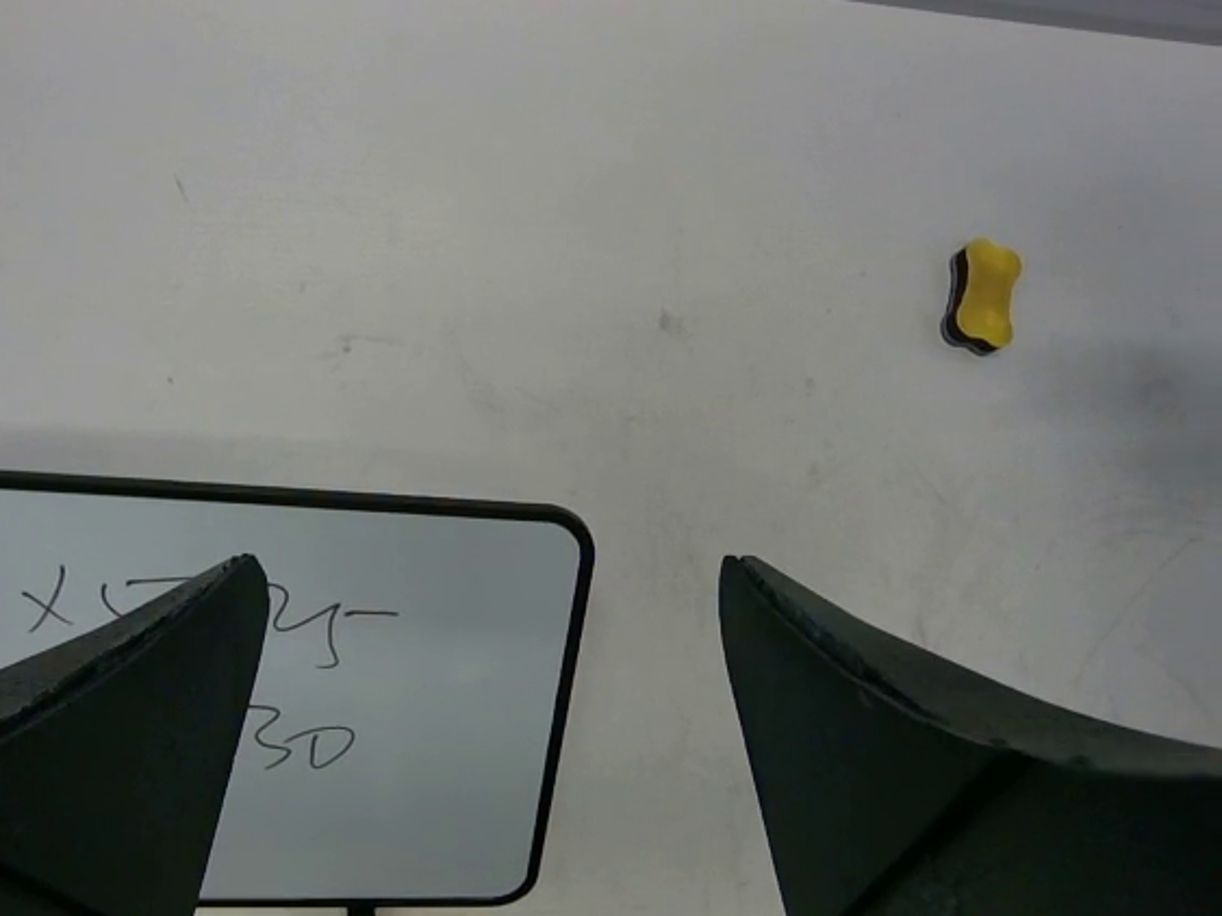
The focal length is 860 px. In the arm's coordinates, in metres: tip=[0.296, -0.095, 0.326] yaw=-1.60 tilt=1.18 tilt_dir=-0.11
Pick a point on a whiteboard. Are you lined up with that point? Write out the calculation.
Whiteboard: pixel (393, 771)
Going straight down, the gripper lands at: (420, 658)
Gap right in the picture ≈ -0.007 m
Gap up in the picture ≈ -0.044 m
Picture right, in the arm's axes = (cos(yaw), sin(yaw)) = (cos(-1.60), sin(-1.60)) = (-0.029, -1.000)
Picture up, in the arm's axes = (-sin(yaw), cos(yaw)) = (1.000, -0.029)
Move = gap right × picture right + gap up × picture up = -0.007 × (-0.029, -1.000) + (-0.044) × (1.000, -0.029) = (-0.044, 0.008) m
Target = tip + move = (0.296, -0.095) + (-0.044, 0.008) = (0.252, -0.087) m
Distance to move = √((-0.044)² + 0.008²) = 0.045 m
Lined up (within 0.02 m)? 0.045 ≥ 0.02, so no
